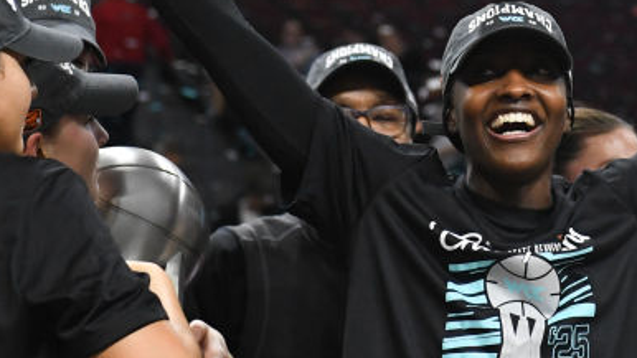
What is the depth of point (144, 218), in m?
3.193
